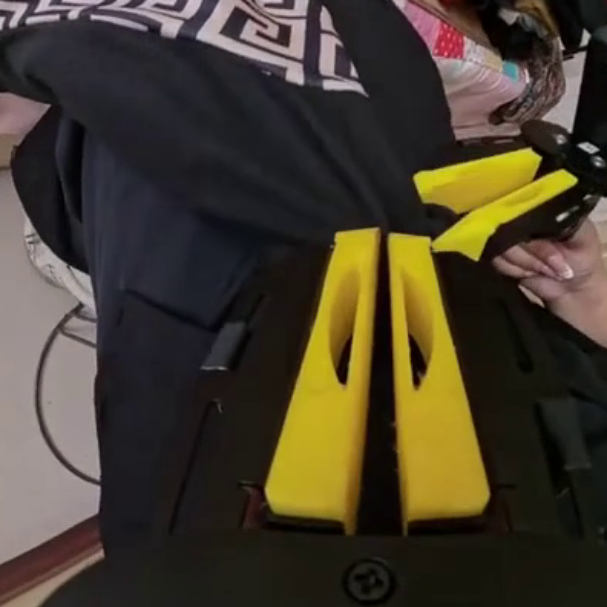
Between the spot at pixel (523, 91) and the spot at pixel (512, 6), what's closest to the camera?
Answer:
the spot at pixel (512, 6)
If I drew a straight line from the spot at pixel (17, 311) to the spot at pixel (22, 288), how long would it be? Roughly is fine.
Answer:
about 49 millimeters
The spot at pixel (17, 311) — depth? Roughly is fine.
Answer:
about 852 millimeters
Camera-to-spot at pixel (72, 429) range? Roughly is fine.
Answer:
about 938 millimeters
